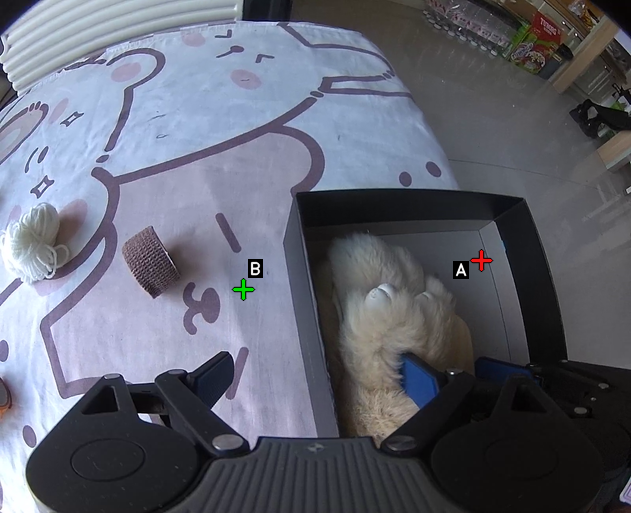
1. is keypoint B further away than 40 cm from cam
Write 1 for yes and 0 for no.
0
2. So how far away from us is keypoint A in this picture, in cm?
24.9
